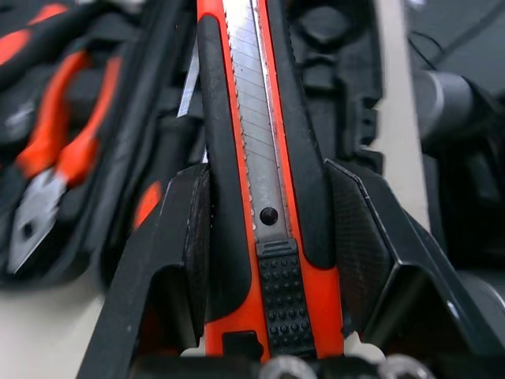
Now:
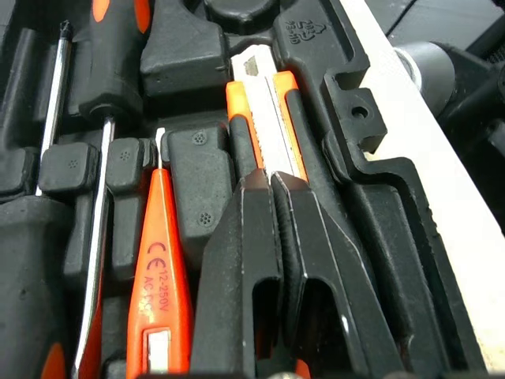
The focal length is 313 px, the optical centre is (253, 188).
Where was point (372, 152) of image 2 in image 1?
[370, 151]
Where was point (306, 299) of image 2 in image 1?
on the gripper
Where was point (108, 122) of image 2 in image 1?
hidden
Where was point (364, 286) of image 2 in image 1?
on the gripper
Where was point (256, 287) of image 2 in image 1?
on the gripper
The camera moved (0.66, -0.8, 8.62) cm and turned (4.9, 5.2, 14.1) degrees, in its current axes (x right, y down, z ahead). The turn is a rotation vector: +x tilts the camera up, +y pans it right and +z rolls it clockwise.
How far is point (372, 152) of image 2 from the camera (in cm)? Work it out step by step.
Match in image 1: (370, 151)
Lens distortion: small
With the camera's turn undone = (370, 151) rotated by (-4.9, -5.2, -14.1) degrees = (329, 155)
Parallax in x = 329 - 372 = -43 px
Pixels from centre = 329 - 253 = 76 px
Depth = (focal length × move right - pixels from centre × move ahead) / parallax = (313 × 0.66 - 76 × 8.62) / (-43) = (206.58 - 655.12) / (-43) = -448.54 / (-43) = 10.4 cm
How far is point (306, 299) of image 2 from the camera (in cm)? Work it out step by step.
Match in image 1: it moves with the camera, so can't triangulate
Depth by eye ≈ 6.0 cm
